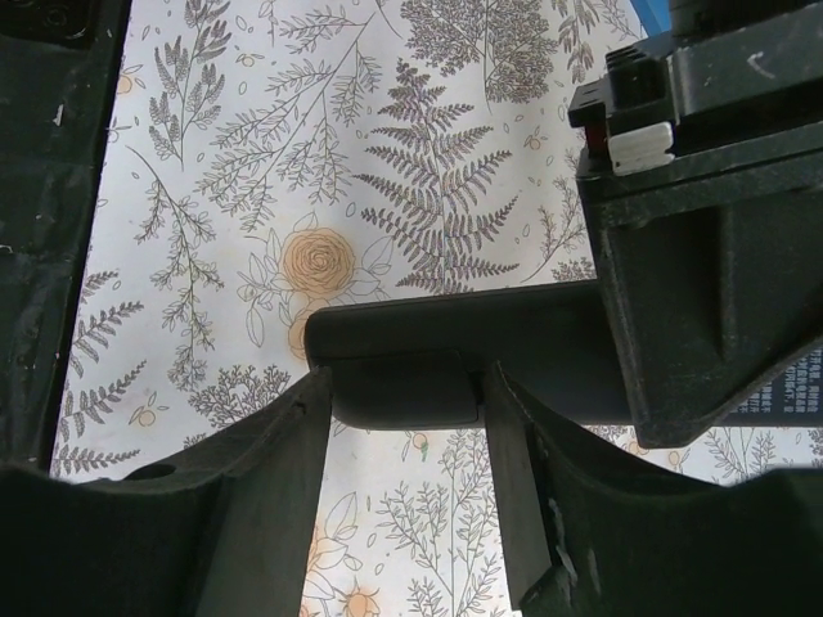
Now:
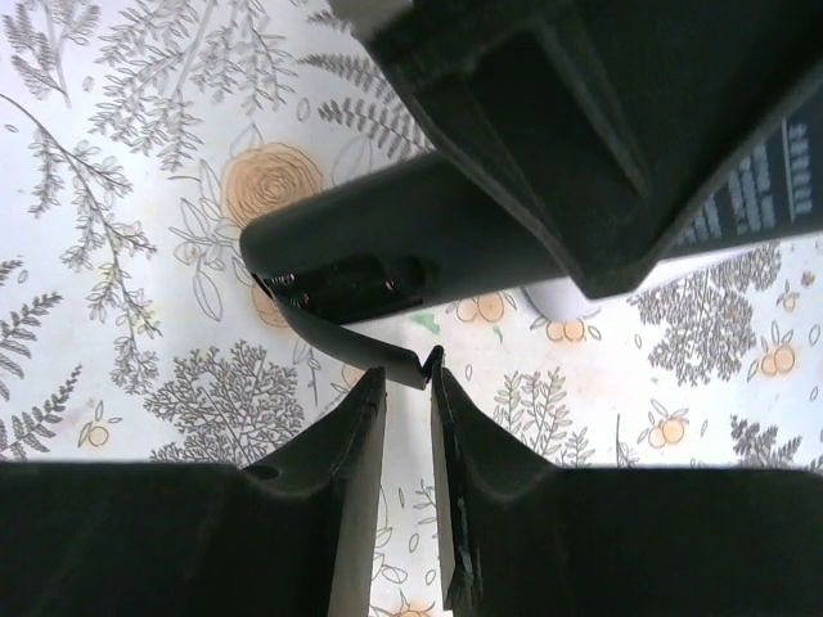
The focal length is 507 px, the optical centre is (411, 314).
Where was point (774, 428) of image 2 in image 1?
hidden
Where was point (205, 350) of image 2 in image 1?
[244, 367]
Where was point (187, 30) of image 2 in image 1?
[280, 137]
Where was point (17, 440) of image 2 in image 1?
[80, 410]
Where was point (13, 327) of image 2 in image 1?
[99, 321]
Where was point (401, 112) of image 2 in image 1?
[419, 225]
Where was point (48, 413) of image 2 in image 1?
[110, 393]
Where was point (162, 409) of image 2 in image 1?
[202, 406]
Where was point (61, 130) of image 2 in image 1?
[172, 185]
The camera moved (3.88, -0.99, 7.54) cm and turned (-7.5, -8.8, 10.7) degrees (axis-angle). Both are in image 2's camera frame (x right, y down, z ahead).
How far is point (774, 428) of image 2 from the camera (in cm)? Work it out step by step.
Same point in image 1: hidden, so can't triangulate
Depth: about 21.6 cm
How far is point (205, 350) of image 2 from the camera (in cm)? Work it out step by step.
Same point in image 1: (244, 367)
Lens distortion: small
Without the rotation = (244, 367) rotated by (7.5, 8.8, -10.7) degrees = (333, 322)
Parallax in x = 333 - 205 = 128 px
Pixels from centre = 333 - 411 = -78 px
Depth = (focal length * move right - pixels from centre * move ahead) / parallax = (507 * 3.88 - (-78) * 7.54) / 128 = (1967.16 - (-588.12)) / 128 = 2555.28 / 128 = 20.0 cm
